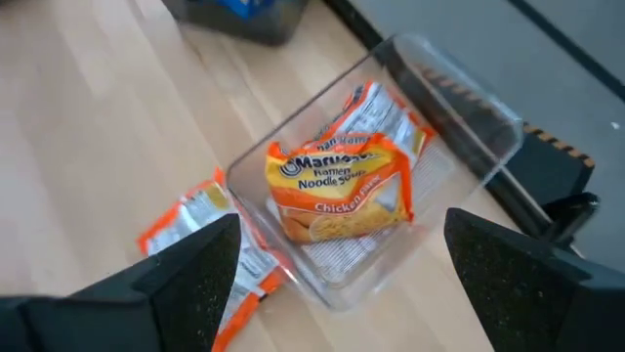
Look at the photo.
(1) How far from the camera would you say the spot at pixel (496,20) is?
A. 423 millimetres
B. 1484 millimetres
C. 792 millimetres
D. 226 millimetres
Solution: B
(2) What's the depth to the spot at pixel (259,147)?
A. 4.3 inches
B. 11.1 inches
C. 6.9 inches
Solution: B
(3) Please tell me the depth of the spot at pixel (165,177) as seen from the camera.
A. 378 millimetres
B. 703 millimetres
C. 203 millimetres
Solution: A
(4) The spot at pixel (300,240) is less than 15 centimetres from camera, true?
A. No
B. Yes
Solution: A
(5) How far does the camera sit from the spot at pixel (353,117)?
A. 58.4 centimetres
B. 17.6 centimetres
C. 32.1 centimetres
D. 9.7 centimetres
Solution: C
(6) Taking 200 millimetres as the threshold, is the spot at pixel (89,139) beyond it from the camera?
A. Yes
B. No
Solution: A
